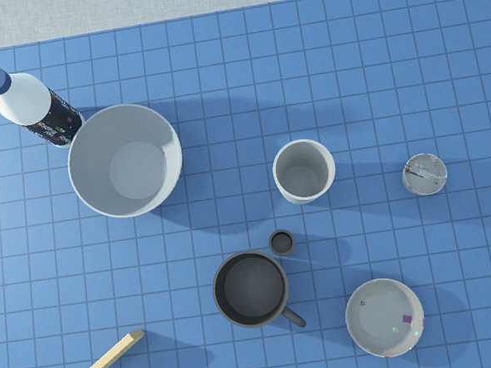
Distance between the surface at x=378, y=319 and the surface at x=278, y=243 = 17 cm
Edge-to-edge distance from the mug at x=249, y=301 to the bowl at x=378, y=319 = 6 cm
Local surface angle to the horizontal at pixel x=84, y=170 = 65 degrees
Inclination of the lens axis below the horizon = 79 degrees
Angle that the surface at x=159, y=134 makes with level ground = 59 degrees
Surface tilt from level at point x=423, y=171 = 0 degrees
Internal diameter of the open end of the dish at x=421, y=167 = 6 cm
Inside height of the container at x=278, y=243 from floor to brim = 4 cm
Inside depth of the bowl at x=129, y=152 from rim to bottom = 7 cm
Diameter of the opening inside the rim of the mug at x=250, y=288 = 9 cm
